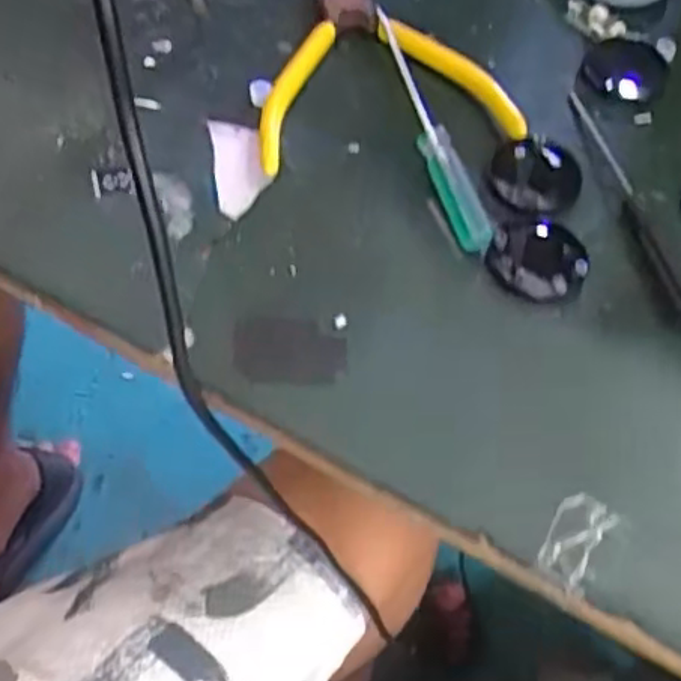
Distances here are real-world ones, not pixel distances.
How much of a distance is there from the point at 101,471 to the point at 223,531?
0.664m

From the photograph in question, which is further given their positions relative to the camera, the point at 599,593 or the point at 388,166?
the point at 388,166

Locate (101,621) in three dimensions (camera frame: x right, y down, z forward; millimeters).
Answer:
(-125, 148, 450)

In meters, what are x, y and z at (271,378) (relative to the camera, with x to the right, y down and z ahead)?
(-0.024, 0.013, 0.298)

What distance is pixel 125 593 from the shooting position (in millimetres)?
465

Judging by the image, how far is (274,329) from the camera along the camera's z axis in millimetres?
305

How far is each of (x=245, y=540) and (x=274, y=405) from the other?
0.197 m

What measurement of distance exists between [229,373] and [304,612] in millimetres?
215

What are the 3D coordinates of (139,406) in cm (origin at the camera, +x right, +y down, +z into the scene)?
(-25.3, 8.3, 107.8)

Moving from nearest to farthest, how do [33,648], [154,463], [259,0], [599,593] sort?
[599,593], [259,0], [33,648], [154,463]

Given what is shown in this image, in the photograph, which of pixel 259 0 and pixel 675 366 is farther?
pixel 259 0

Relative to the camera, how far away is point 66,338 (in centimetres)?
104.8

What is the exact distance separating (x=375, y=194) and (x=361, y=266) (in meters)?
0.035

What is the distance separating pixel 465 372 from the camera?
0.302 meters

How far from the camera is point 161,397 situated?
1.079 meters

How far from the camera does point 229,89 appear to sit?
366 mm

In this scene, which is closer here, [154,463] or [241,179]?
[241,179]

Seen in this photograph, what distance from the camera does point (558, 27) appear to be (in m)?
0.384

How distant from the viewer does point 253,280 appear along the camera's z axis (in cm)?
31.4

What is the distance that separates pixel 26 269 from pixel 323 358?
0.116m

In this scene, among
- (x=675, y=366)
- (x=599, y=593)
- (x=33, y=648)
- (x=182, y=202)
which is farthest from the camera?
(x=33, y=648)

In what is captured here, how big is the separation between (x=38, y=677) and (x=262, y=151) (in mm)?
282

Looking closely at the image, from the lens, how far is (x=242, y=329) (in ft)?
1.001
